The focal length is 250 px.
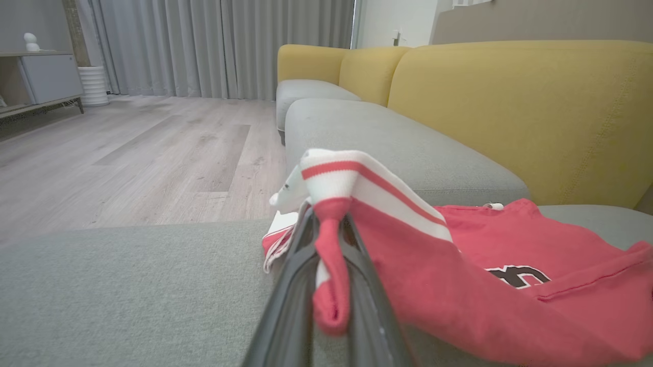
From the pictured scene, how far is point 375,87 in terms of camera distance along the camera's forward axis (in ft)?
5.255

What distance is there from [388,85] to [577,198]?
3.793ft

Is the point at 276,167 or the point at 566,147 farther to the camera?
the point at 276,167

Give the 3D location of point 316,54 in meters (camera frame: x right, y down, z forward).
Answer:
(-0.095, -1.351, 2.376)

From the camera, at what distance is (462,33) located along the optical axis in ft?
4.250

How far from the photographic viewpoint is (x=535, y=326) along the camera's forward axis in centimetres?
15.1

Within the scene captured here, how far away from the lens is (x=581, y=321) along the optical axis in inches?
7.34

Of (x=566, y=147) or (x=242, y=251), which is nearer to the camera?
(x=242, y=251)

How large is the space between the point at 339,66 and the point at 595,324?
2613 millimetres

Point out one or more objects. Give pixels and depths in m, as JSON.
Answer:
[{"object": "pale wooden floor", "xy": [128, 153], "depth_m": 1.369}]

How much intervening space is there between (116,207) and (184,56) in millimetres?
2683

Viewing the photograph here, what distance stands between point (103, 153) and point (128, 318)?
1.639 meters

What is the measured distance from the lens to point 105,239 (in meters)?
0.268

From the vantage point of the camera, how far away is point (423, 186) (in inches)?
20.62

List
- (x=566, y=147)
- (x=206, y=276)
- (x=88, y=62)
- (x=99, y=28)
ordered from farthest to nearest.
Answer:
1. (x=99, y=28)
2. (x=88, y=62)
3. (x=566, y=147)
4. (x=206, y=276)

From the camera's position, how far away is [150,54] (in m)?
2.763

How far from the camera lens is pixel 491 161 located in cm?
67.1

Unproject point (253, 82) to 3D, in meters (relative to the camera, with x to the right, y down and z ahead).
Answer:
(-0.916, -1.413, 3.124)
